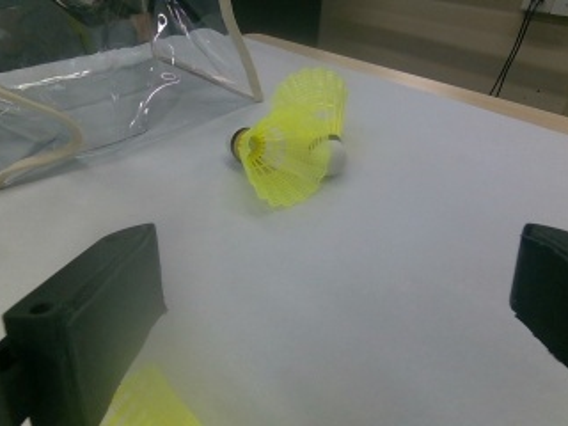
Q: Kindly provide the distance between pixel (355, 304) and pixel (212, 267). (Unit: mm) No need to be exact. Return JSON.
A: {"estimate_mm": 81}
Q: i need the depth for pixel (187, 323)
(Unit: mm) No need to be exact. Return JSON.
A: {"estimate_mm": 187}
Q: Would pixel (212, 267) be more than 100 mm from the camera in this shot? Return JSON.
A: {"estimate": true}
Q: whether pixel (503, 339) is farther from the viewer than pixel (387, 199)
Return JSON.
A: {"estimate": false}
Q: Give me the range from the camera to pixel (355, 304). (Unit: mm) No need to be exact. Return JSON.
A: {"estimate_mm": 194}
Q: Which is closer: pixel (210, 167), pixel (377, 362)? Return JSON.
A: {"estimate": "pixel (377, 362)"}
